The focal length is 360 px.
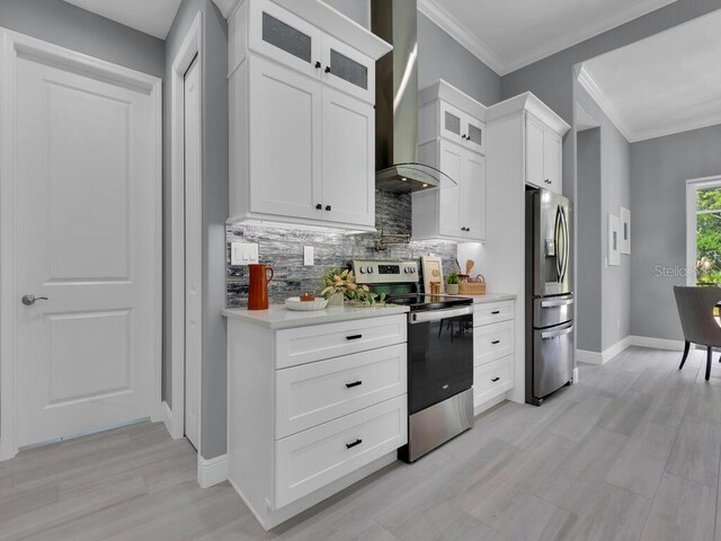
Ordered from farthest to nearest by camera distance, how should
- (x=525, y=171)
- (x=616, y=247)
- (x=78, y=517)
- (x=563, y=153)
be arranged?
(x=616, y=247) → (x=563, y=153) → (x=525, y=171) → (x=78, y=517)

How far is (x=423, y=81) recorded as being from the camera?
309cm

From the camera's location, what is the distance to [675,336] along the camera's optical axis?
507cm

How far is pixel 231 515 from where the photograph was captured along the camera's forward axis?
1.70m

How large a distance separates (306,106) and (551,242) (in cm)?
240

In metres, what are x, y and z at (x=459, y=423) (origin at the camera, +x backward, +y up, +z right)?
(-2.46, -1.04, 0.67)

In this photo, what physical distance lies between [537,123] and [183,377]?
3626 mm

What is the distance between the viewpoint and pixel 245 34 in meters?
1.81

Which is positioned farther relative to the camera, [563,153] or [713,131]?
[713,131]

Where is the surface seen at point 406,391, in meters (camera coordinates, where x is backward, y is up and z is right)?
(-2.10, -0.71, 0.27)

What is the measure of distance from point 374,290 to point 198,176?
4.63 ft

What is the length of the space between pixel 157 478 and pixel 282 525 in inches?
33.9

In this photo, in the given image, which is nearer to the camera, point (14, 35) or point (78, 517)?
point (78, 517)

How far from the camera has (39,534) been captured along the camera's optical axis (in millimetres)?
1570

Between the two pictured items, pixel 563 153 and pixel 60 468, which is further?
pixel 563 153

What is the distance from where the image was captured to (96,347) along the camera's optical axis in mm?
2527

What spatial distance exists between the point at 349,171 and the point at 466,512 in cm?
193

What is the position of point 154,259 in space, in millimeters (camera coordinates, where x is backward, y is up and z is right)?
(-2732, 81, -1565)

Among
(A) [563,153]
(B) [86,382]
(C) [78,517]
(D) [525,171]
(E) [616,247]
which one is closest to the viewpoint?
(C) [78,517]

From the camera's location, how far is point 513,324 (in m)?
3.14

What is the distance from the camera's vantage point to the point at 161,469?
2090 millimetres

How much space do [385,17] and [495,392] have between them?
3.00m

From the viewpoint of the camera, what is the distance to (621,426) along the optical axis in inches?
105
